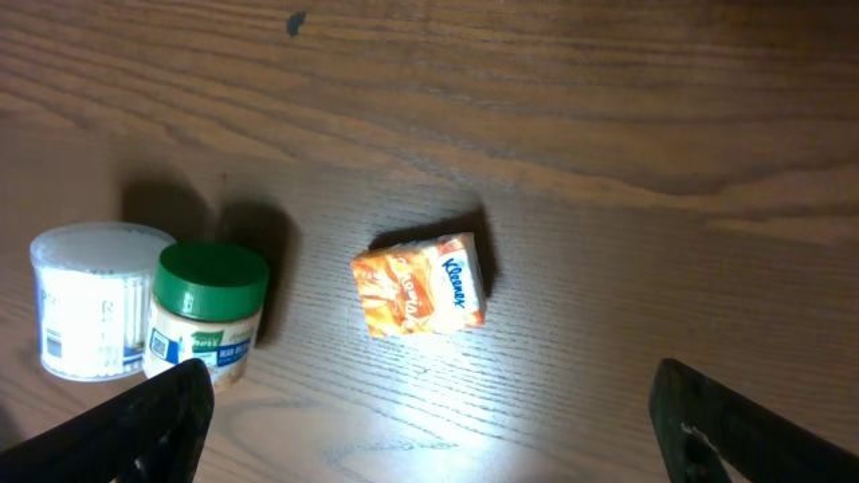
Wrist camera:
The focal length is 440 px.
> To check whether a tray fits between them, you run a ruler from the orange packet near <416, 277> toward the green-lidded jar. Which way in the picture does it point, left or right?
Left
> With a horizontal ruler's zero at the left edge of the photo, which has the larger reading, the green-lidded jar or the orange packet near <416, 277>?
The orange packet
